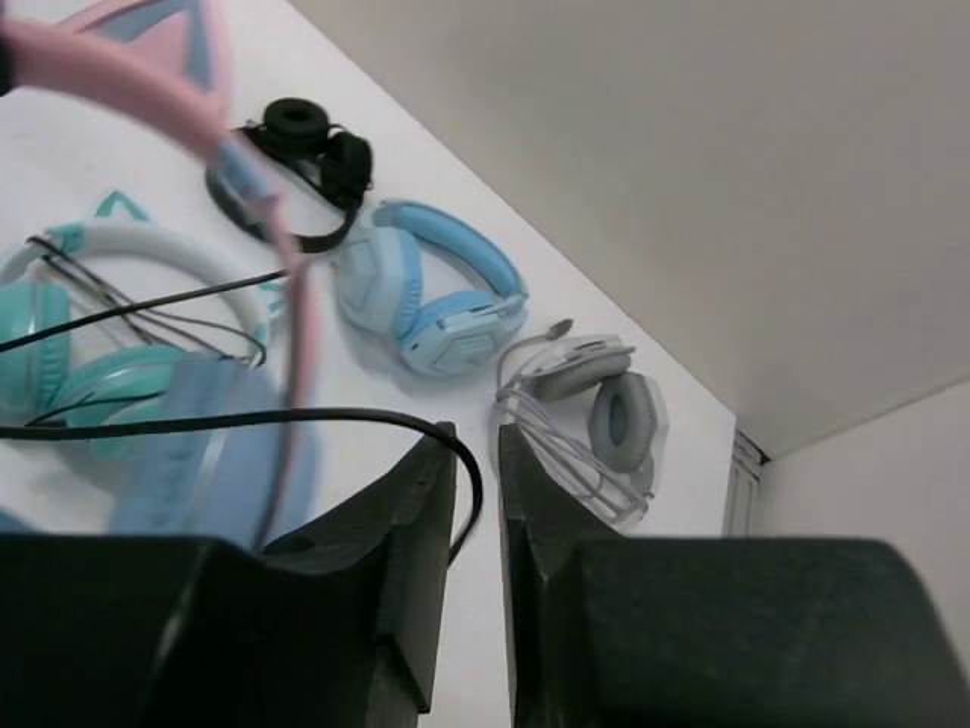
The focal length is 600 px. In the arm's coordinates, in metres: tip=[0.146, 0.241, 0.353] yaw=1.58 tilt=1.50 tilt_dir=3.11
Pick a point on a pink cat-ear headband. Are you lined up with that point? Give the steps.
Pink cat-ear headband: at (112, 56)
Going straight down, the gripper lands at: (222, 643)
Offset right in the picture ≈ -0.119 m
Offset up in the picture ≈ 0.115 m
Picture right, in the arm's axes = (cos(yaw), sin(yaw)) = (cos(1.58), sin(1.58)) = (-0.009, 1.000)
Picture up, in the arm's axes = (-sin(yaw), cos(yaw)) = (-1.000, -0.009)
Move = offset right · picture right + offset up · picture up = -0.119 · (-0.009, 1.000) + 0.115 · (-1.000, -0.009) = (-0.114, -0.120) m
Goal = tip + move = (0.146, 0.241) + (-0.114, -0.120) = (0.032, 0.121) m
Distance to move = √((-0.114)² + (-0.120)²) = 0.166 m
Lined up (within 0.02 m)? 0.166 ≥ 0.02, so no
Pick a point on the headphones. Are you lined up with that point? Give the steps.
Headphones: at (446, 337)
Going straight down, the gripper lands at: (222, 643)
Offset right in the picture ≈ 0.113 m
Offset up in the picture ≈ 0.252 m
Picture right, in the arm's axes = (cos(yaw), sin(yaw)) = (cos(1.58), sin(1.58)) = (-0.009, 1.000)
Picture up, in the arm's axes = (-sin(yaw), cos(yaw)) = (-1.000, -0.009)
Move = offset right · picture right + offset up · picture up = 0.113 · (-0.009, 1.000) + 0.252 · (-1.000, -0.009) = (-0.253, 0.111) m
Goal = tip + move = (0.146, 0.241) + (-0.253, 0.111) = (-0.107, 0.352) m
Distance to move = √((-0.253)² + 0.111²) = 0.276 m
Lined up (within 0.02 m)? 0.276 ≥ 0.02, so no
